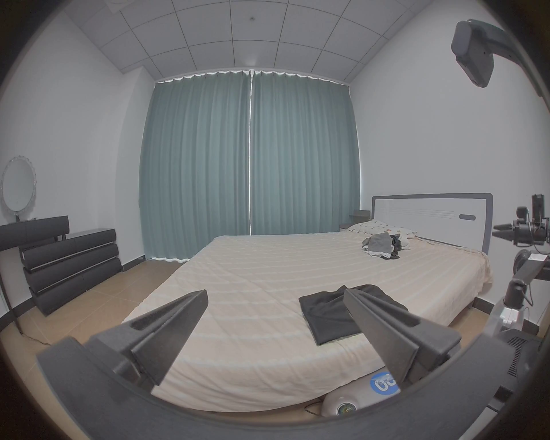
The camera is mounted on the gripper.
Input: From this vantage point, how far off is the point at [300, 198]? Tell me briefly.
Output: 6.6 feet.
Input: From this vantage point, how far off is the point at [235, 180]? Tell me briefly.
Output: 6.1 feet.
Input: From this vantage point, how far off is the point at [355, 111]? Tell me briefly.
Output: 6.3 feet.
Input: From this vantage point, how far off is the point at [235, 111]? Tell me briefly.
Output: 5.8 feet.
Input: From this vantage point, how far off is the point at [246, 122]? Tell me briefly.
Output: 5.9 feet.
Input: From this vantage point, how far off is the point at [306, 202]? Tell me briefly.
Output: 6.7 feet.
